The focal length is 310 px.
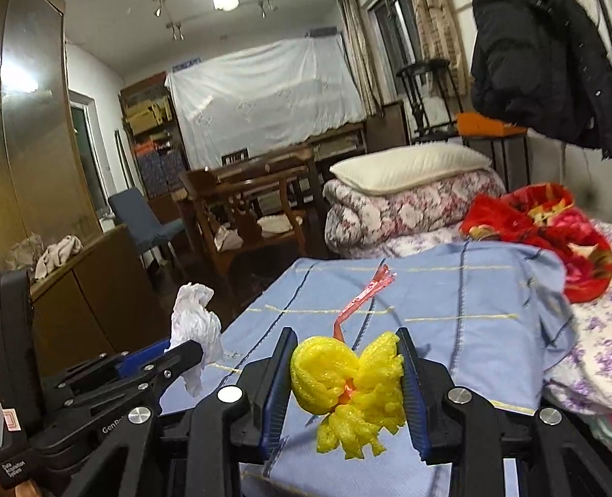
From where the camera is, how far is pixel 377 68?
8.940ft

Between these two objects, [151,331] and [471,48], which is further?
[471,48]

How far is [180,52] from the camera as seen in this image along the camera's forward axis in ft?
9.384

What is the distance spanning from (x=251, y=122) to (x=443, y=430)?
11.156 feet

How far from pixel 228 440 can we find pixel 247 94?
136.16 inches

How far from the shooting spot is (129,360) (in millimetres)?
201

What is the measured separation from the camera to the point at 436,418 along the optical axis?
0.221 ft

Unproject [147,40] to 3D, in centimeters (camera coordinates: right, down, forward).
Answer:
(-172.3, -213.9, 238.0)

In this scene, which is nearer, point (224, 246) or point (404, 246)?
point (404, 246)

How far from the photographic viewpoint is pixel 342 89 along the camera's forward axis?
10.454ft

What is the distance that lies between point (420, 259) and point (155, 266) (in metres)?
3.057

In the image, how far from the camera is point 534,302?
1.485 ft

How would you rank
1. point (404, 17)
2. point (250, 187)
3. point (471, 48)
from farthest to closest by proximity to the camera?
point (404, 17), point (471, 48), point (250, 187)

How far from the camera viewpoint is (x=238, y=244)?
1347mm

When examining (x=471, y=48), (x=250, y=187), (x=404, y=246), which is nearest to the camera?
(x=404, y=246)

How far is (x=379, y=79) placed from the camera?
2765 millimetres

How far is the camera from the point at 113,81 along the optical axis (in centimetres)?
265.8

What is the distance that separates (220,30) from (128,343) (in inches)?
128.51

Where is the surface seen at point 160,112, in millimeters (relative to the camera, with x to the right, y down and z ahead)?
(-1690, -1521, 2997)

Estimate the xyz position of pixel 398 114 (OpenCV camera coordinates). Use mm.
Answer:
(831, -1264, 2621)

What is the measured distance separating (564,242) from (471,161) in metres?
0.775

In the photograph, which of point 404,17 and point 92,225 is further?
point 404,17

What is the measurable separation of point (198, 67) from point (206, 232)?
251.4 centimetres
